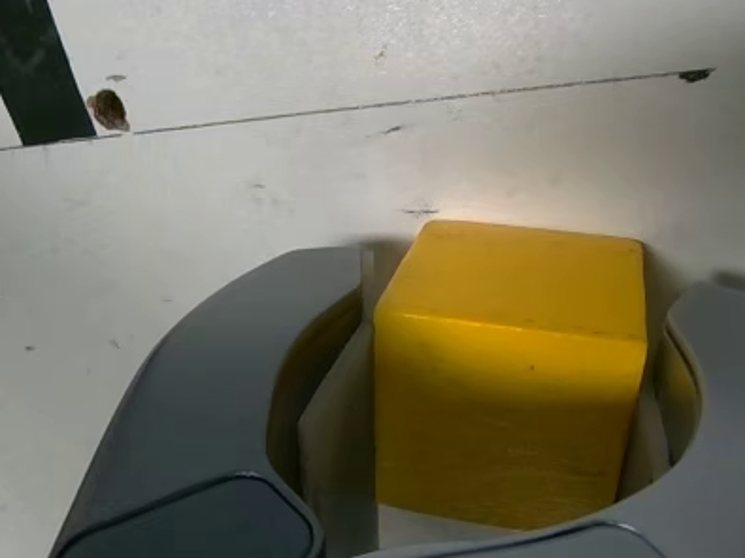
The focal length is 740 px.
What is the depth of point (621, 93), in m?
0.12
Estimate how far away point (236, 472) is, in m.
0.08
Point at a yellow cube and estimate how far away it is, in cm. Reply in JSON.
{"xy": [510, 328], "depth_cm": 10.4}
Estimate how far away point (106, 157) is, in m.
0.16
